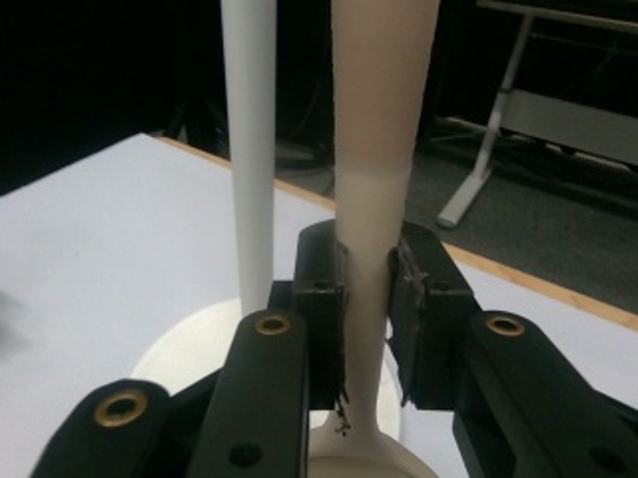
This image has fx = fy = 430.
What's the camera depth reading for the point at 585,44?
1.47 m
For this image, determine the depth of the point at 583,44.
1.47 m
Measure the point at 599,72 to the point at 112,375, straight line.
1.81 m
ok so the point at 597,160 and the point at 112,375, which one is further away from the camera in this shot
the point at 597,160
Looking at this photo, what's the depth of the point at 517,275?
0.48 m
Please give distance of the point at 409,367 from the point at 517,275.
0.45 m
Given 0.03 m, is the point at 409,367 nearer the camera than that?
no
